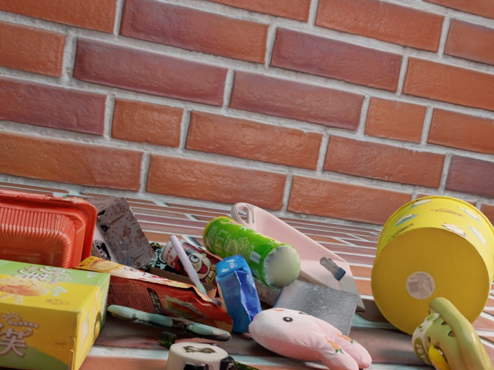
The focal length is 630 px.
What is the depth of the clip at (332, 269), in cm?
118.0
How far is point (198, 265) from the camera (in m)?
1.080
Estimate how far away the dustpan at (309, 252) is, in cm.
120.4
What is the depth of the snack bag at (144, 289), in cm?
84.8
